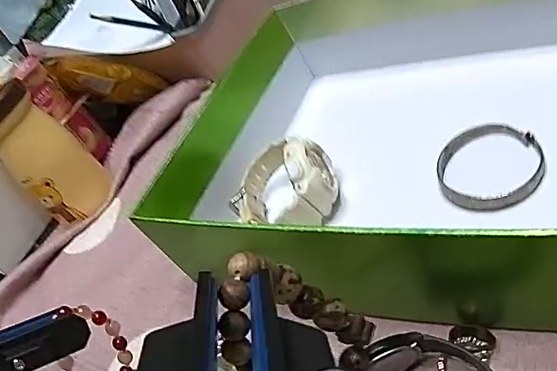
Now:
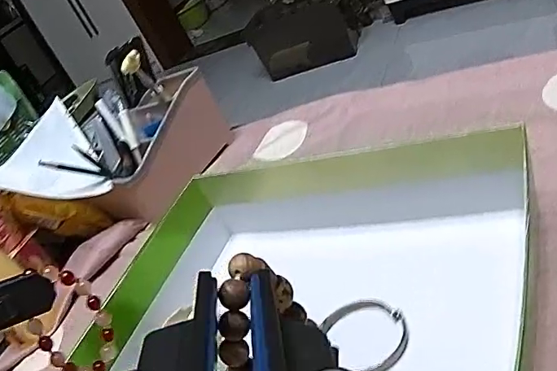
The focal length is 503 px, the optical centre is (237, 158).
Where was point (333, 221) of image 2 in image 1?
[434, 52]
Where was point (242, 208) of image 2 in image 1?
[328, 43]
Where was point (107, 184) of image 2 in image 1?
[167, 38]
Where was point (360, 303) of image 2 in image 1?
[483, 127]
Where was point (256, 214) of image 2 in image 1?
[346, 49]
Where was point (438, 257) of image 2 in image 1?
out of view
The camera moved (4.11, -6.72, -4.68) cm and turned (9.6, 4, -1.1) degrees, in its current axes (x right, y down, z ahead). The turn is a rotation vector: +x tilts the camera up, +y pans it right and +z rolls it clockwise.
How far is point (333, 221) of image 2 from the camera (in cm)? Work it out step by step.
In image 1: (434, 52)
Lens distortion: too large to triangulate
Estimated depth ≈ 39.8 cm
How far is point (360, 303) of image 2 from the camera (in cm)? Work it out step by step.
In image 1: (483, 127)
Lens distortion: too large to triangulate
Estimated depth ≈ 32.2 cm
